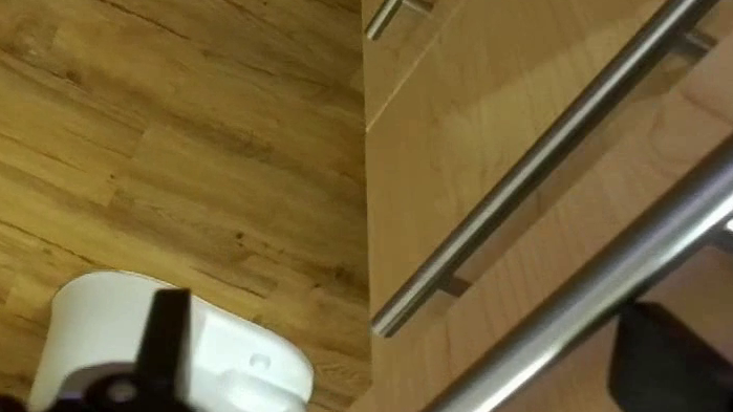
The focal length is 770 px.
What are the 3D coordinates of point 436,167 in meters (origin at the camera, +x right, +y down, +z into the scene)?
(0.038, -0.021, 0.436)

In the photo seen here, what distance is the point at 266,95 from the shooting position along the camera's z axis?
102.7 cm

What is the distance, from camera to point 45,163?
1.082m

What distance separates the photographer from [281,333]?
1.304 meters

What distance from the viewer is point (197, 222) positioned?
115.5cm

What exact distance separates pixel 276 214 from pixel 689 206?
39.52 inches

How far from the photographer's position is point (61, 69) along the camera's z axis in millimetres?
994

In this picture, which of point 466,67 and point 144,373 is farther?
point 466,67

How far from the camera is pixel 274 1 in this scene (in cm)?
94.7

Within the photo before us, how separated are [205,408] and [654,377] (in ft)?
3.851

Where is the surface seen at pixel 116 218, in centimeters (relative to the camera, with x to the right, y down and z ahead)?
(-38.4, 1.9, 114.6)

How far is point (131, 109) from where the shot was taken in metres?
1.031

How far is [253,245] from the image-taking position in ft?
3.879

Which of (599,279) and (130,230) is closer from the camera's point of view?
(599,279)

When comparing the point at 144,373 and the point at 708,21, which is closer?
the point at 144,373

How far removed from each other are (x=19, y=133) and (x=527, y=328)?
1024 millimetres

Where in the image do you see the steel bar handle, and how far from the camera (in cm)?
(622, 269), 17.1 cm

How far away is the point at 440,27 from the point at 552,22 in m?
0.144
